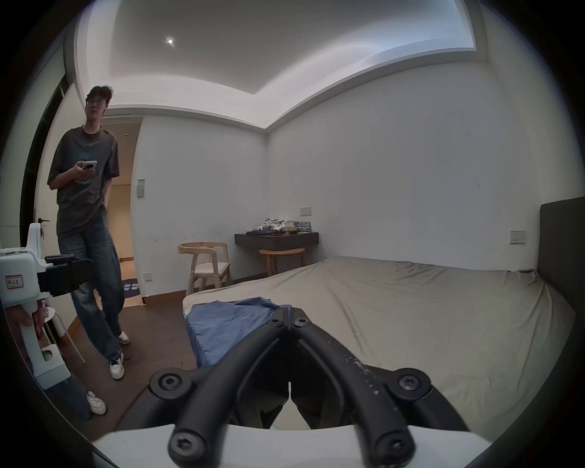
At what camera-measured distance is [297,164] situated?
2060 mm

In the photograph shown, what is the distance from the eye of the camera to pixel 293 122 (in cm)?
205.0

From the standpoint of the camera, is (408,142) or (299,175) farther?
(299,175)

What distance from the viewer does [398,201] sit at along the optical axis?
1264 mm

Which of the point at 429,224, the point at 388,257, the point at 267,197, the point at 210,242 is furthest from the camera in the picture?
the point at 267,197

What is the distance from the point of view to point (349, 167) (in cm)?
157.0

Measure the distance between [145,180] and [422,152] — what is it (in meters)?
2.72

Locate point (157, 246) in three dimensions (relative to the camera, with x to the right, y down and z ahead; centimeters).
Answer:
(-150.5, 13.6, 154.1)

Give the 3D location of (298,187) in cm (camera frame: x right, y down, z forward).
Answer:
(7.3, -58.2, 208.3)

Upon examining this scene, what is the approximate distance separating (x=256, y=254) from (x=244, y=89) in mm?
2339

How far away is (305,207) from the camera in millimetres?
2034

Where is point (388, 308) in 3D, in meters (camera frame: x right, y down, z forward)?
(0.403, 0.312, 0.616)

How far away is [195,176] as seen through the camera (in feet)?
5.97

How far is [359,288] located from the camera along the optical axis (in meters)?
0.88

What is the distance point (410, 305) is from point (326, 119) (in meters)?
1.96

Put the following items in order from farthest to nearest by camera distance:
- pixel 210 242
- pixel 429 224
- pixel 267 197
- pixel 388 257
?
1. pixel 267 197
2. pixel 210 242
3. pixel 388 257
4. pixel 429 224

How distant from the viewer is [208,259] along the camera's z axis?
6.181ft

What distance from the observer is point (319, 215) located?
189.1cm

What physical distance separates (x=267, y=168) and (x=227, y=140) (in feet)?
2.43

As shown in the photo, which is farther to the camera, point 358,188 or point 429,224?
point 358,188

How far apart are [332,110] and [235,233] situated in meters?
1.94

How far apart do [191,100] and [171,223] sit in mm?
1669

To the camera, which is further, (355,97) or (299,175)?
(299,175)
